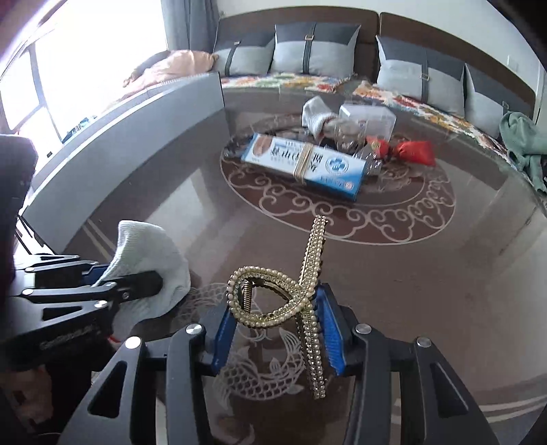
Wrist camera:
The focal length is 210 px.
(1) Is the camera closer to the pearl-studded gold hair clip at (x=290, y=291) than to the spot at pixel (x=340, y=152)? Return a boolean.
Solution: true
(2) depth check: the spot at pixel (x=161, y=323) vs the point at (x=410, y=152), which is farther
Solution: the point at (x=410, y=152)
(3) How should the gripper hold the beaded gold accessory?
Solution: Gently, without crushing the beads.
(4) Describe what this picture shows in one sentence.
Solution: A black gripper reaches over a shiny brown table with a beaded gold accessory between its jaws, while a blue and white box and other small items sit further back near some grey cushions.
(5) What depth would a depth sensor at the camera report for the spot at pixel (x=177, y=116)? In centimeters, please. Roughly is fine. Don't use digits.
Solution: thirty-four centimetres
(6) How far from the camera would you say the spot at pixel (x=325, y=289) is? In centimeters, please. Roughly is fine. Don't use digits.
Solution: eleven centimetres
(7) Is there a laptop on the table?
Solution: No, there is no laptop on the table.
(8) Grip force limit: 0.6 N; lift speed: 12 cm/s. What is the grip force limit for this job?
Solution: 0.6 N
